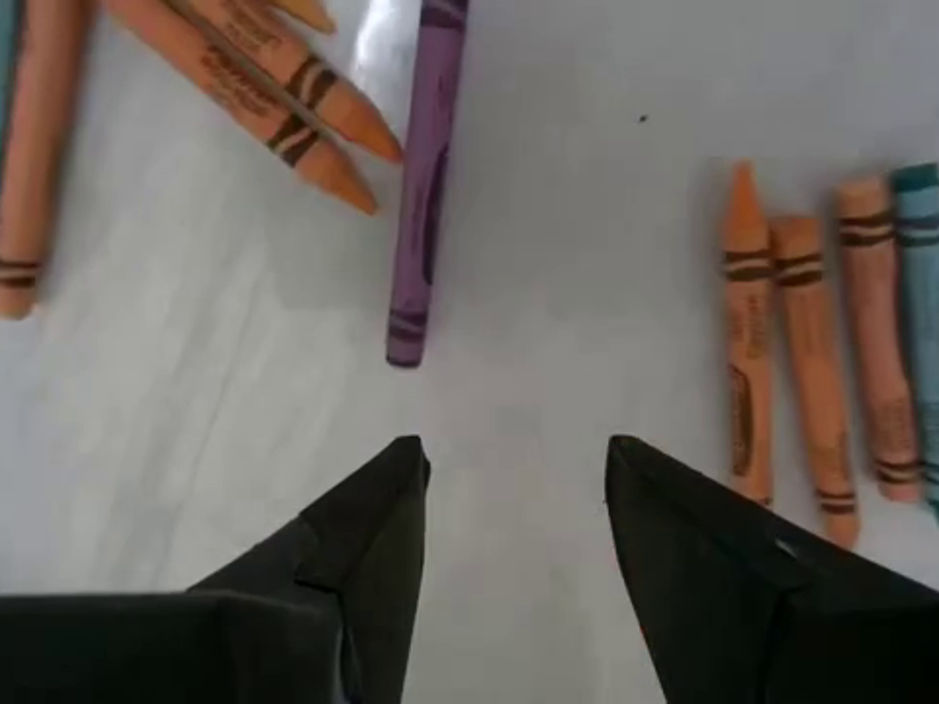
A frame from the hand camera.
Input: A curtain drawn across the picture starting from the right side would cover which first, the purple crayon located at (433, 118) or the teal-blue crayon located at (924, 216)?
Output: the teal-blue crayon
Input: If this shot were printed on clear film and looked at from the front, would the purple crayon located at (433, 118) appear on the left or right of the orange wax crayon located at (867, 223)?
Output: left
